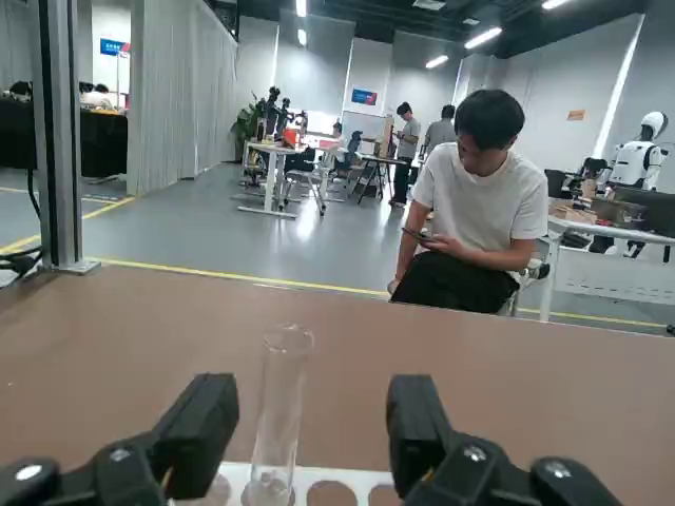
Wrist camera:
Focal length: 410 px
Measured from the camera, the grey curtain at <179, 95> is 501 centimeters away.
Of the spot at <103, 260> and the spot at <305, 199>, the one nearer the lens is the spot at <103, 260>.
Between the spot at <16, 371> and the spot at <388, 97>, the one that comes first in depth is the spot at <16, 371>.
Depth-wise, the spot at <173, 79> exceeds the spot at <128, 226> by 145 centimeters.
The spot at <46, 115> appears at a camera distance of 53 centimeters.
